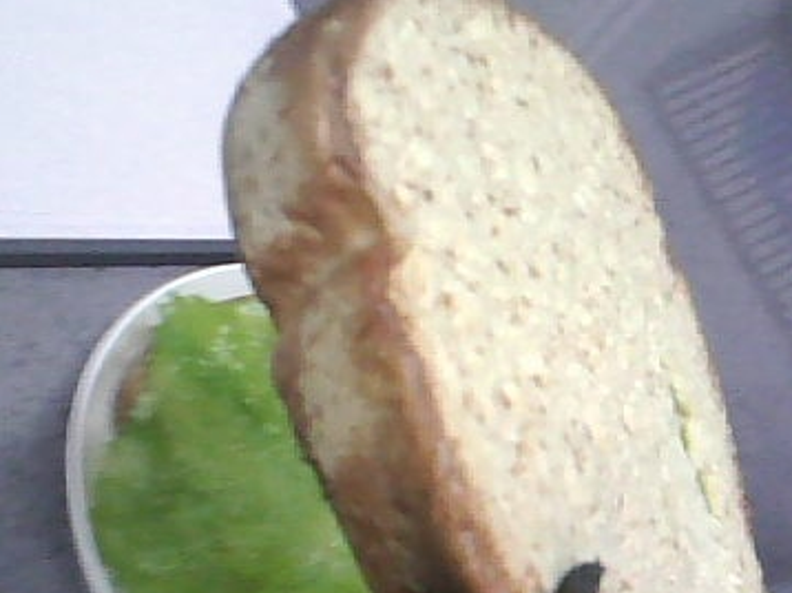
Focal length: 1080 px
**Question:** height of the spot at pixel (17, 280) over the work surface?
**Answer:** 0 mm.

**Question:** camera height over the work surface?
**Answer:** 272 mm.

